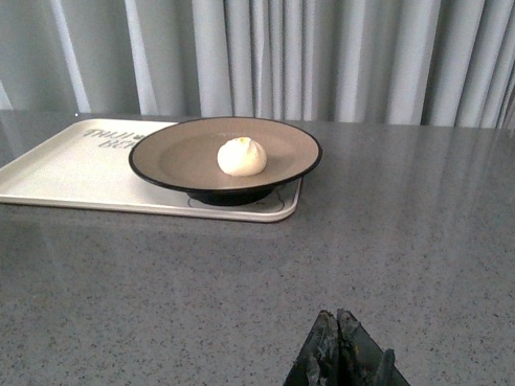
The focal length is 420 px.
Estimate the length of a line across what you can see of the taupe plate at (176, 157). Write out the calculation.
Real span ≈ 21.4 cm
Edges: (129, 161), (319, 161)
Span in pixels = 319 - 129 = 190 px
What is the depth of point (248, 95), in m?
0.73
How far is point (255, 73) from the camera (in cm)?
71.3
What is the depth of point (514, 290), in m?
0.36
